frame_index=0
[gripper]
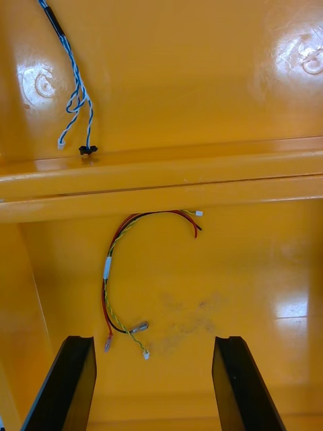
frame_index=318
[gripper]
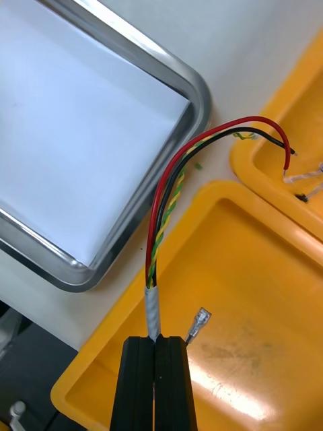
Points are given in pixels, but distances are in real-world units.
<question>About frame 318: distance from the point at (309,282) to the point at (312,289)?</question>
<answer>10 mm</answer>
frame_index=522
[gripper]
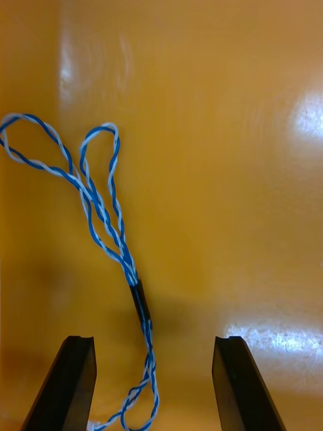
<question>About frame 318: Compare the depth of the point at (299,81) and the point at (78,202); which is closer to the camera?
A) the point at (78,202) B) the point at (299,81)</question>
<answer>B) the point at (299,81)</answer>
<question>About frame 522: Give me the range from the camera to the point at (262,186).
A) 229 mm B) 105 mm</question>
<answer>B) 105 mm</answer>
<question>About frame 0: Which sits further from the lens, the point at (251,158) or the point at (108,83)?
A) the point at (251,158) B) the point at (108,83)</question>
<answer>B) the point at (108,83)</answer>
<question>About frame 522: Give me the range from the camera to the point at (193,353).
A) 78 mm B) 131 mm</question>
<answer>B) 131 mm</answer>
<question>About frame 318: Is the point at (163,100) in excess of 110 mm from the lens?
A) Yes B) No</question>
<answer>A) Yes</answer>
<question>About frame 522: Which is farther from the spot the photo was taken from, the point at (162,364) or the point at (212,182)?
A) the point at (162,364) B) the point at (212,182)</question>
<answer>A) the point at (162,364)</answer>
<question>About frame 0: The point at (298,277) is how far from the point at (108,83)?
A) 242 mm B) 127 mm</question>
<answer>A) 242 mm</answer>
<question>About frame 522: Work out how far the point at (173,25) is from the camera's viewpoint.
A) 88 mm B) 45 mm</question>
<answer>A) 88 mm</answer>
